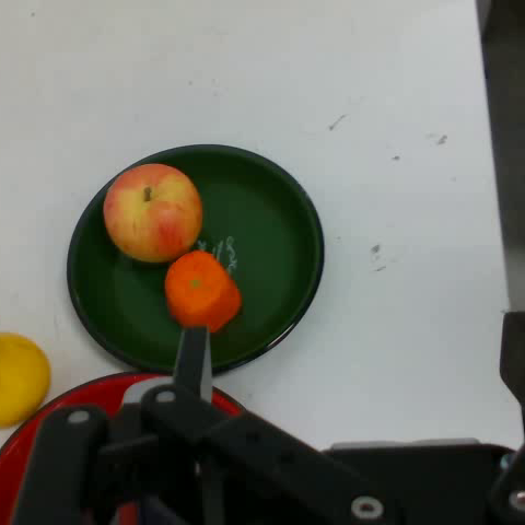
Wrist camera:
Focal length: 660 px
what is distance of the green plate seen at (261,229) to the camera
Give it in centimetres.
About 59.6 cm
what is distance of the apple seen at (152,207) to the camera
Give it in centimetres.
About 53.8 cm
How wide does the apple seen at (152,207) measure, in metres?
About 0.080 m
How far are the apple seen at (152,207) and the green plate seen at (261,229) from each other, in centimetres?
About 10.9 cm
